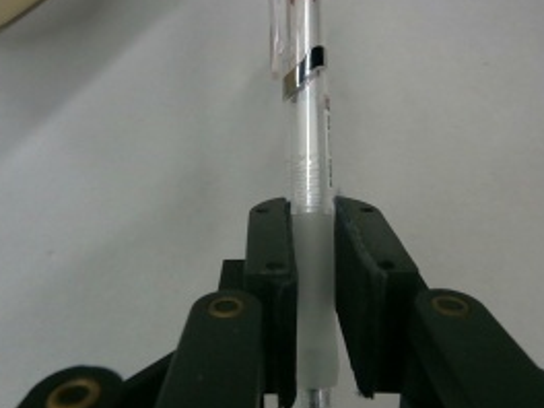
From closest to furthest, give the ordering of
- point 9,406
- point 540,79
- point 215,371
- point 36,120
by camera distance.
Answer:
point 215,371 < point 9,406 < point 36,120 < point 540,79

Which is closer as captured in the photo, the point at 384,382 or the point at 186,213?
the point at 384,382

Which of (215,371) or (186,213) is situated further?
(186,213)

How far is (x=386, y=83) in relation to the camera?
0.542 feet

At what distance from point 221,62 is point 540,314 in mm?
140

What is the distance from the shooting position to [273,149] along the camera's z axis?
6.10 inches

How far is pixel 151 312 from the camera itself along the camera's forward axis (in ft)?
0.454

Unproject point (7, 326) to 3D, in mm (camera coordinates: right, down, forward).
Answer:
(-79, 37, 134)

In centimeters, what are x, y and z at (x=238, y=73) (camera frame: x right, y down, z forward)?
(-1.2, -4.7, 16.1)

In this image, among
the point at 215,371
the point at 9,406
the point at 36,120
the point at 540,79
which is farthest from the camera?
the point at 540,79

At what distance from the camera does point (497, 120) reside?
6.52 inches

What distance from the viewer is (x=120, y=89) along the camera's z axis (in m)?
0.155

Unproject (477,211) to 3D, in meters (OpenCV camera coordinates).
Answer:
(0.072, 0.003, 0.156)

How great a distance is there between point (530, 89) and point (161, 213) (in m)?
0.145

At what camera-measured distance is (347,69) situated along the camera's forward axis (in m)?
0.165

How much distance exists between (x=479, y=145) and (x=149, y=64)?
4.81 inches

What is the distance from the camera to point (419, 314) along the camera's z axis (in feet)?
0.221

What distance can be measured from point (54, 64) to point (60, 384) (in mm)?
131

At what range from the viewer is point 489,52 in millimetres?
173

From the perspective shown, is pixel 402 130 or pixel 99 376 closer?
pixel 99 376

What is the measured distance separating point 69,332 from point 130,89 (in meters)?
0.082

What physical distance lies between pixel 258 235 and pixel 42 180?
0.096 m

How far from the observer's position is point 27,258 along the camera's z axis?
0.456ft
